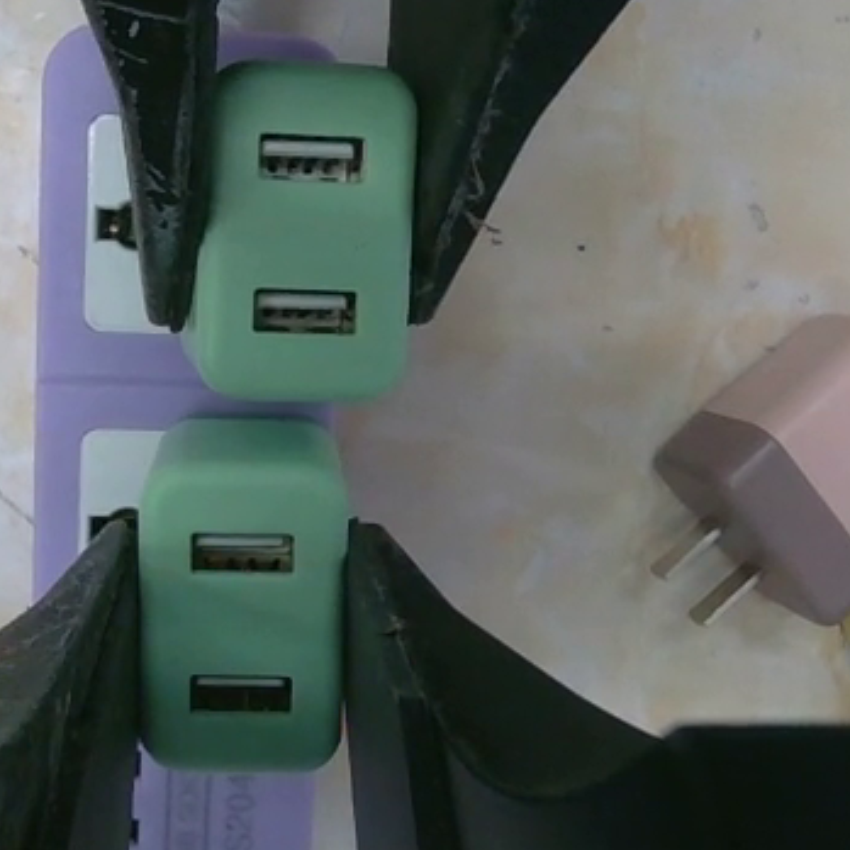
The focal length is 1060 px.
Jaw opening for the green USB plug seen at <298, 320>, in mm? Just the number. Answer: 24
What length does the green USB plug seen at <298, 320> have, in mm? Just the number. Answer: 39
What distance separates the green USB plug seen at <298, 320> from the camera, in mm? Just the number. Answer: 124
